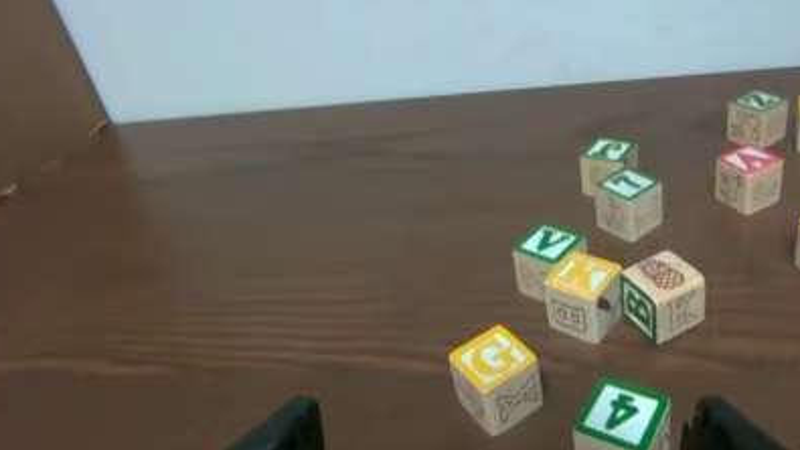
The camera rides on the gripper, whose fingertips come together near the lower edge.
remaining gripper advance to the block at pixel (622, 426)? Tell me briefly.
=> About 12 cm along the axis.
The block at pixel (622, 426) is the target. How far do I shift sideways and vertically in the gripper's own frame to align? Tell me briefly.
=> Shift 5 cm right and 12 cm down.
